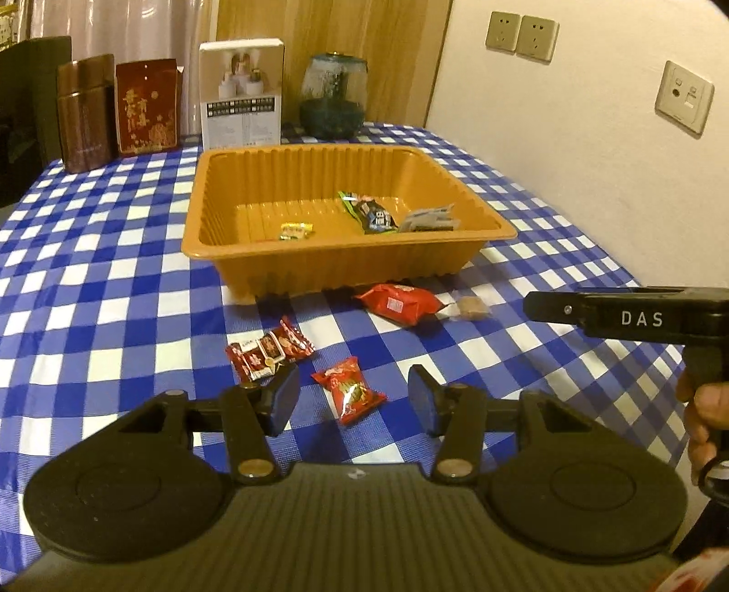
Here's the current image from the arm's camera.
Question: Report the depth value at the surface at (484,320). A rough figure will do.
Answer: Approx. 28 centimetres

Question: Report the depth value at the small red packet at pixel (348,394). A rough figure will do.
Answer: Approx. 20 centimetres

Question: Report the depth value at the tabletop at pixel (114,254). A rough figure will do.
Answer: Approx. 27 centimetres

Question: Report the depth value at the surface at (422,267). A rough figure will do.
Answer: Approx. 29 centimetres

